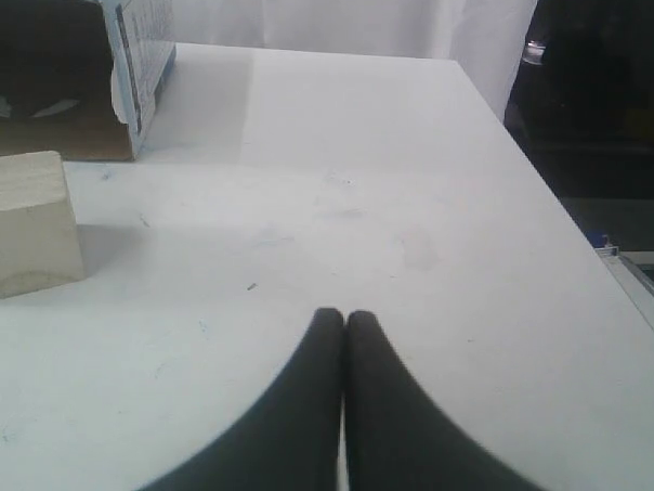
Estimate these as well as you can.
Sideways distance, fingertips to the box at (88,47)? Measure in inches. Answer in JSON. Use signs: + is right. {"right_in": -7.2}
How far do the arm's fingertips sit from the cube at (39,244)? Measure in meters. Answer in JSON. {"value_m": 0.264}
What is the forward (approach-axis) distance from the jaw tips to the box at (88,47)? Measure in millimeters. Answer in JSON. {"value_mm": 306}
